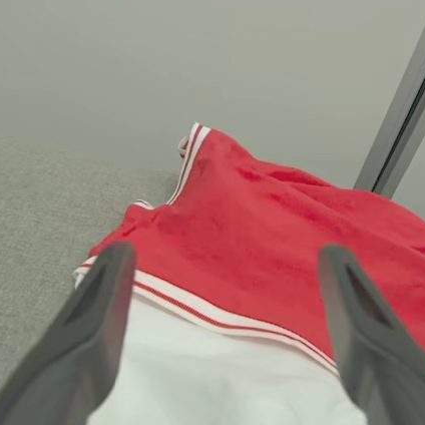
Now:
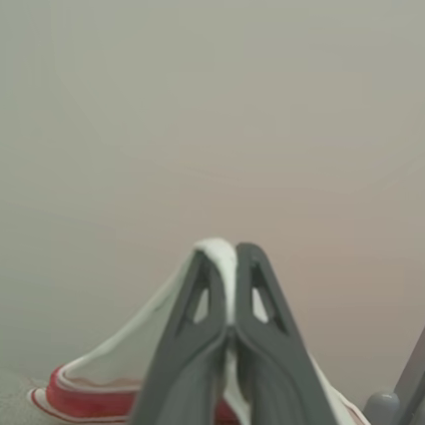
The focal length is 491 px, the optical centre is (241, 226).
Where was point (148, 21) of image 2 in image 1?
out of view
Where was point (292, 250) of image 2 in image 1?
[261, 70]
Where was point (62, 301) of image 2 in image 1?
[70, 121]
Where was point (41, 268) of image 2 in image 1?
[50, 92]
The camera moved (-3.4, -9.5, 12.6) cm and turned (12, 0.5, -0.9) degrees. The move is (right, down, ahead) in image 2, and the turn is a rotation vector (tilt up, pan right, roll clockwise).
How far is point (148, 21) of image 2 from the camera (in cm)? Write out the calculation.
In image 1: out of view, so can't triangulate
Depth ~ 48.4 cm
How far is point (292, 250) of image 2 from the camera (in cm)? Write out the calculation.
In image 1: (261, 70)
Lens distortion: small
Without the rotation = (261, 70) rotated by (-12, -0.5, 0.9) degrees = (257, 178)
Shift in y = 178 - 250 = -72 px
Pixels from centre = 178 - 226 = -48 px
Depth = (focal length * move down - pixels from centre * move ahead) / shift = (491 * (-9.5) - (-48) * 12.6) / (-72) = (-4664.5 - (-604.8)) / (-72) = -4059.7 / (-72) = 56.4 cm
